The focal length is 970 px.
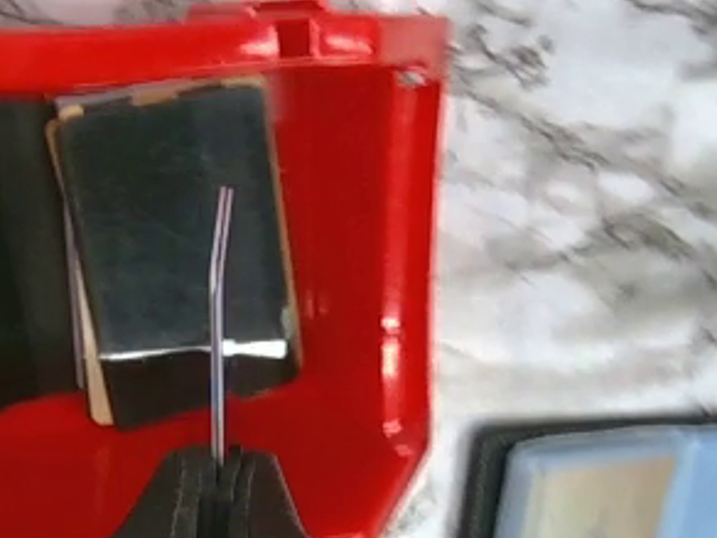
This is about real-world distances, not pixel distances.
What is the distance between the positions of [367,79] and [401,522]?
0.504ft

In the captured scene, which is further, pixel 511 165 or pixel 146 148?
pixel 511 165

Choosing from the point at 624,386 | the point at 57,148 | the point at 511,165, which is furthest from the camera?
the point at 624,386

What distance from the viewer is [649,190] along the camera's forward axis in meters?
0.32

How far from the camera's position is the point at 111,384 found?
0.836 ft

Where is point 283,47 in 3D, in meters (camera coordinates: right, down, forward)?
(-0.015, -0.041, 0.184)

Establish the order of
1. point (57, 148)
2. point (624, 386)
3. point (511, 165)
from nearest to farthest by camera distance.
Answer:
point (57, 148), point (511, 165), point (624, 386)

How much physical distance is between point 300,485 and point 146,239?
2.96 inches

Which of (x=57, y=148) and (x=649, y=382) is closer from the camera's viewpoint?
(x=57, y=148)

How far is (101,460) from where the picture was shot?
9.85 inches

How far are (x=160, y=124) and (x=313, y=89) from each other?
42mm

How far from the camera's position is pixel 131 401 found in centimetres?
25.9

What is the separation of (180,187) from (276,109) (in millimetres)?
35

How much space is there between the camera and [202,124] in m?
0.25

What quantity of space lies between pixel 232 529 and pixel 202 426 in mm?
169

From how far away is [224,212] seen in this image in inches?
9.90

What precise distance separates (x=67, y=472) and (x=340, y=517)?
7.3cm

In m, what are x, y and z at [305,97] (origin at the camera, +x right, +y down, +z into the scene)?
(-0.015, -0.046, 0.265)

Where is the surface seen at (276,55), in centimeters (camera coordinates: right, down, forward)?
(-1.6, -4.0, 18.3)

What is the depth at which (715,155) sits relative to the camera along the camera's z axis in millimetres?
329

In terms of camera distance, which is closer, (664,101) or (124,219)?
(124,219)

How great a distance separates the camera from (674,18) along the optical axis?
0.31 metres

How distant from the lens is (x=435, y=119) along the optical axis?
0.24 meters
